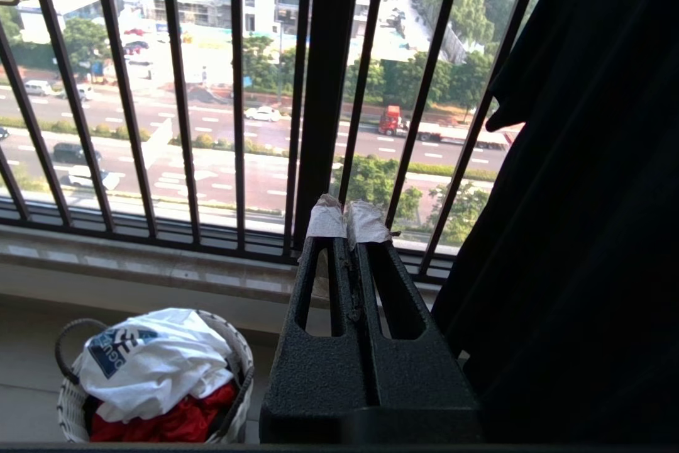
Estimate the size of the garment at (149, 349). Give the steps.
True size ≈ 19.9 cm
Edge pixels: (136, 316), (172, 407)
Size in the image = √((172 - 136)² + (407 - 316)²) = 98 px
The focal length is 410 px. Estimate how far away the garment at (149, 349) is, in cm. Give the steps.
Depth = focal length · true size / size in the image = 410 · 19.9 / 98 = 83.3 cm
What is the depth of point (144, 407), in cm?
72.9
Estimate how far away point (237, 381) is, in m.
0.892
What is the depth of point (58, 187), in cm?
110.3
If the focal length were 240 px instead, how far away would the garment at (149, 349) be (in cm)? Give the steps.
Depth = focal length · true size / size in the image = 240 · 19.9 / 98 = 48.7 cm
